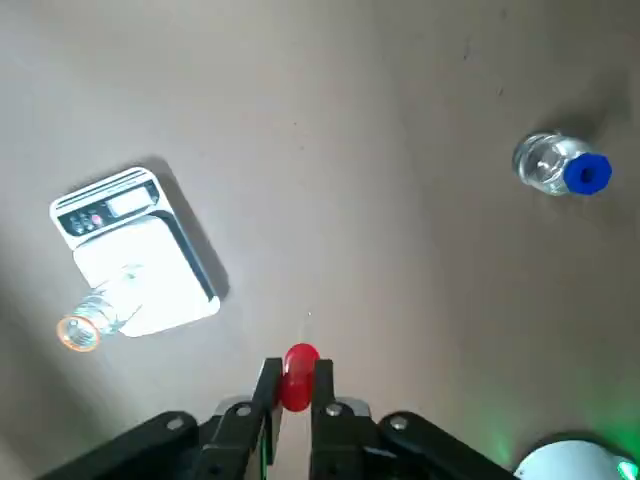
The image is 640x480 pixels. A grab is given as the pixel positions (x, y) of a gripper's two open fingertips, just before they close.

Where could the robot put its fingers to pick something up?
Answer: [[563, 211], [585, 124]]

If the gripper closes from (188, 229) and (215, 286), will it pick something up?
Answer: No

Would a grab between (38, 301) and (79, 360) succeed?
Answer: No

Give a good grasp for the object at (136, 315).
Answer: [[84, 283], [123, 345]]

